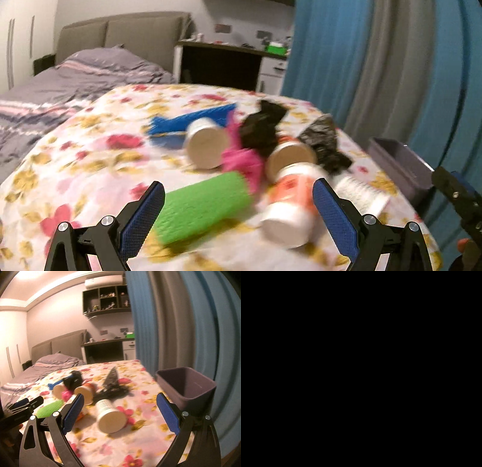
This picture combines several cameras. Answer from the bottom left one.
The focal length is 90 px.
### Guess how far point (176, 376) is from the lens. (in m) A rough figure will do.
approximately 0.43 m

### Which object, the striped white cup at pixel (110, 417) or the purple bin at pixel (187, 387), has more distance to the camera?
the purple bin

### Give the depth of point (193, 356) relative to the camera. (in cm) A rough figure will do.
approximately 39 cm

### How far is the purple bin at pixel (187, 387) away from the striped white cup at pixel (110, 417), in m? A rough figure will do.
approximately 0.48 m

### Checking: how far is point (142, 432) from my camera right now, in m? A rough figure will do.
approximately 0.18 m

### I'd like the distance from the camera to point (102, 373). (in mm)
approximately 579 mm

